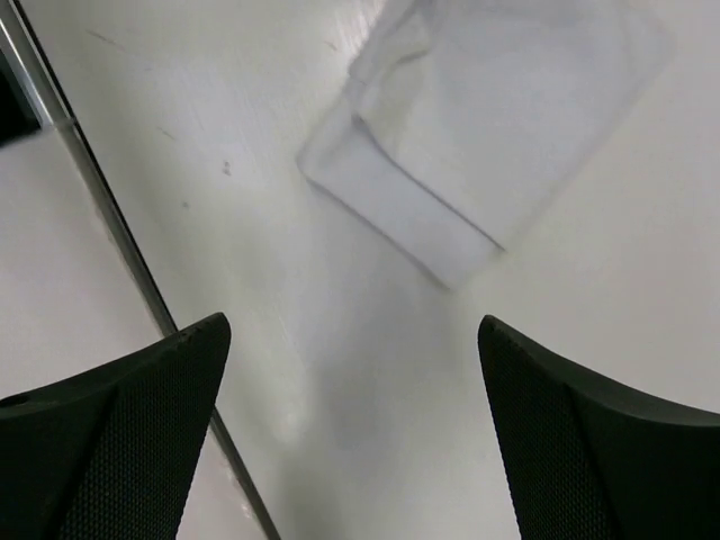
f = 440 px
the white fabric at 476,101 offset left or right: Right by 7.3 cm.
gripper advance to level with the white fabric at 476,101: 18.2 cm.
